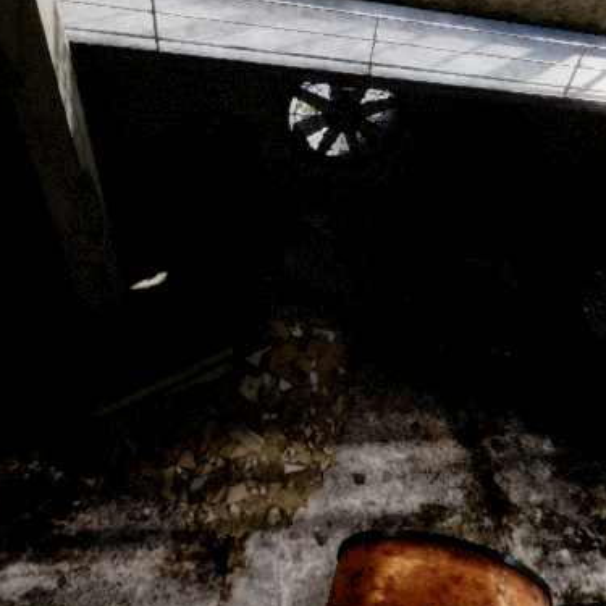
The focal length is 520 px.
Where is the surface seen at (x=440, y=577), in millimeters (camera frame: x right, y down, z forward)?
(1159, 2199, 4362)

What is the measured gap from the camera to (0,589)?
620 centimetres

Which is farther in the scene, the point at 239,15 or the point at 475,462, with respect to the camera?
the point at 475,462

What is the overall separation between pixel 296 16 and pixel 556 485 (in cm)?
729

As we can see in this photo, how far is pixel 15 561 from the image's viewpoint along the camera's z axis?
20.8ft

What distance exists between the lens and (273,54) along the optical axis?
19.1ft

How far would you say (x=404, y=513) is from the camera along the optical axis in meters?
6.70

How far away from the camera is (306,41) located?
616 centimetres

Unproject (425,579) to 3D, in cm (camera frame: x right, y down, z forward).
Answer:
(104, 221, 439)

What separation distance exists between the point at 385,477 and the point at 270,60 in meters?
5.35

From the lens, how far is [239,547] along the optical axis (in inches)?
254

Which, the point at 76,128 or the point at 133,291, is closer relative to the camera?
the point at 76,128

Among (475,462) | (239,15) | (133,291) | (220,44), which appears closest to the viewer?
(220,44)

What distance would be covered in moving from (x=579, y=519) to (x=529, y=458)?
0.94 meters

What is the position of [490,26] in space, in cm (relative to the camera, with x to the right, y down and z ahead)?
(292, -431, 724)

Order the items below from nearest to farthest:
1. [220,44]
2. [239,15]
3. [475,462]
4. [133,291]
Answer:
[220,44]
[239,15]
[475,462]
[133,291]

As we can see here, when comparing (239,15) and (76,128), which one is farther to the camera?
(239,15)

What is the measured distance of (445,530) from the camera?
658 centimetres

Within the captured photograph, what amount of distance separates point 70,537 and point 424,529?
157 inches

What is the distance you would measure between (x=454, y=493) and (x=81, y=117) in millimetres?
6418

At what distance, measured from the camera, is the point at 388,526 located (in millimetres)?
6607

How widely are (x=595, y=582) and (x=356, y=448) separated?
10.9 feet

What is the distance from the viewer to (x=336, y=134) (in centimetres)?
917
